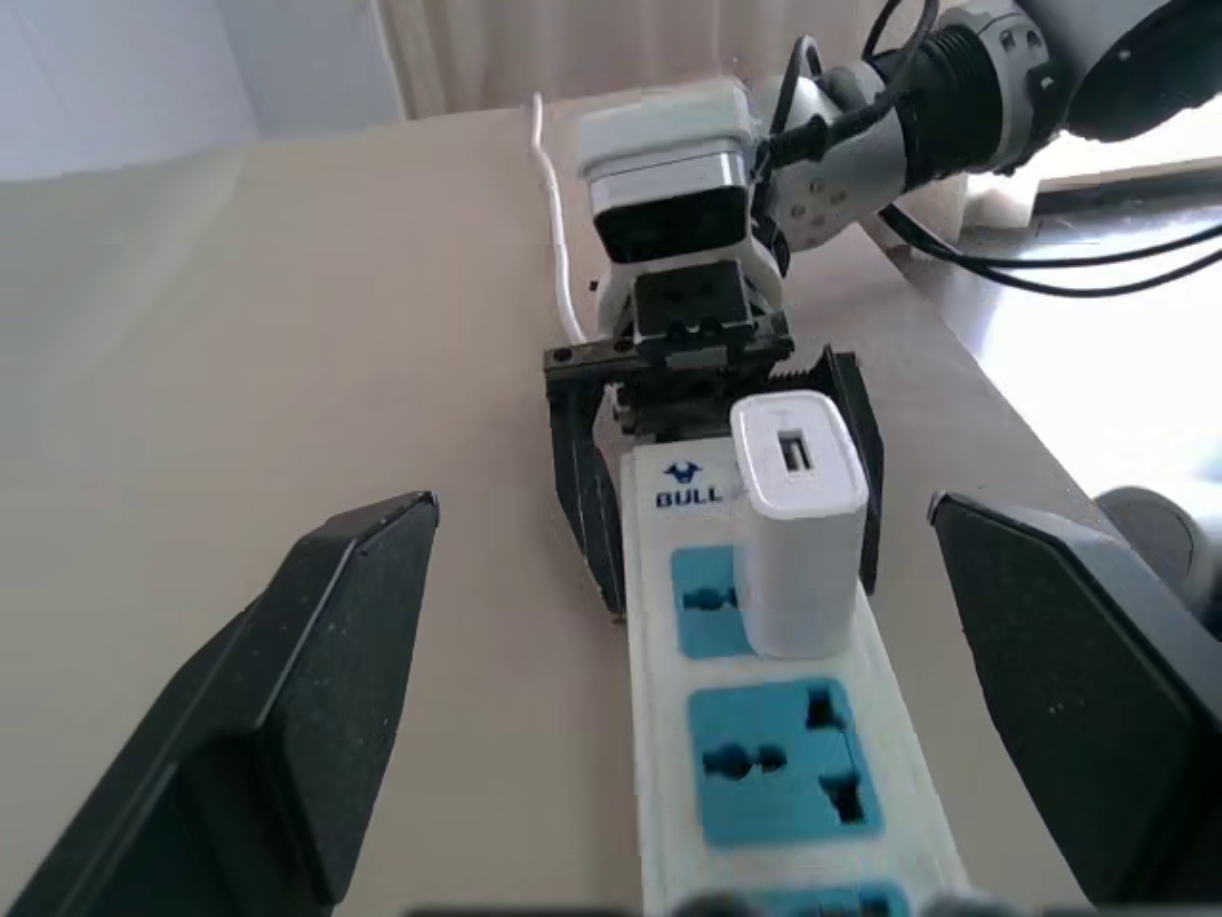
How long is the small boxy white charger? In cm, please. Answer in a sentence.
The longest measurement of the small boxy white charger is around 5.8 cm.

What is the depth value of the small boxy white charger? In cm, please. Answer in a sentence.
The depth of the small boxy white charger is 14.7 cm.

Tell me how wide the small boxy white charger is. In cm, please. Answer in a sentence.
The real width of the small boxy white charger is roughly 2.3 cm.

